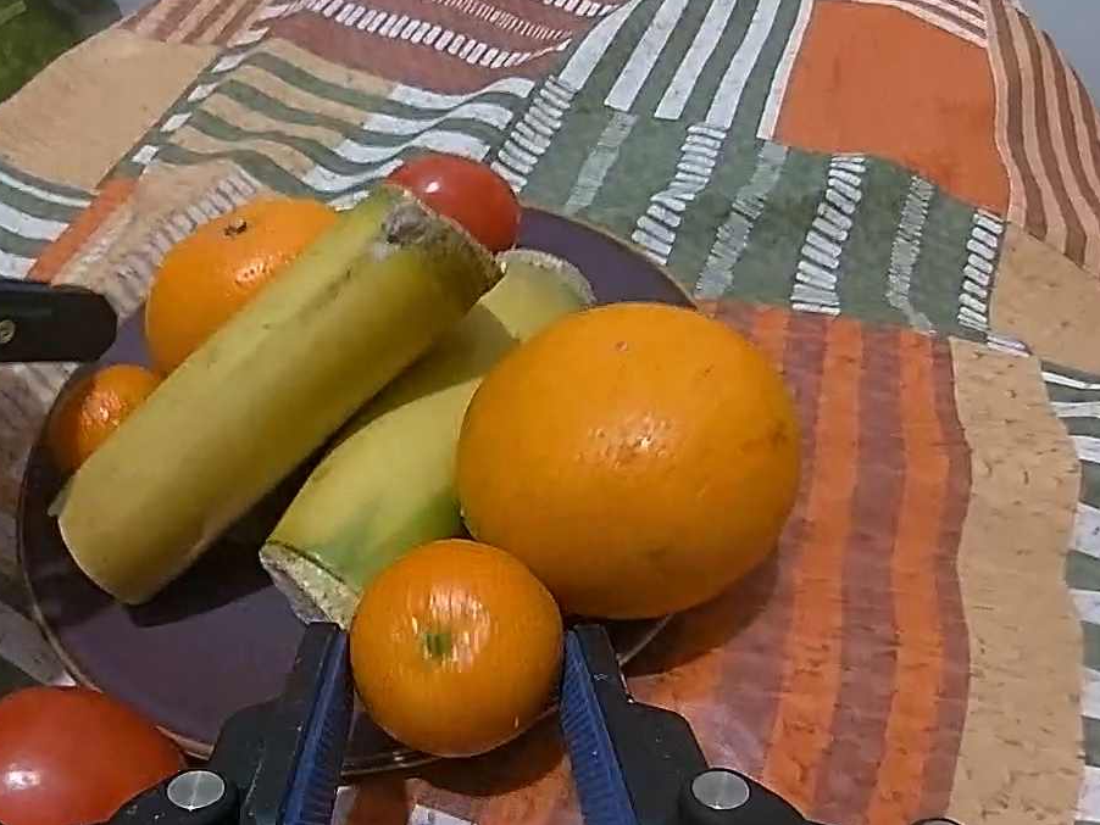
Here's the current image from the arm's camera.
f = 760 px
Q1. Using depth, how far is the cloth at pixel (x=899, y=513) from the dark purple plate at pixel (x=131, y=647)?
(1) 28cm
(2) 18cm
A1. (2)

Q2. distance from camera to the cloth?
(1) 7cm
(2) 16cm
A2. (2)

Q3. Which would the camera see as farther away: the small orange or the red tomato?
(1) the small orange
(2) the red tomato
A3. (2)

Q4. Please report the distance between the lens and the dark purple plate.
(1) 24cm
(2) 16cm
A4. (2)

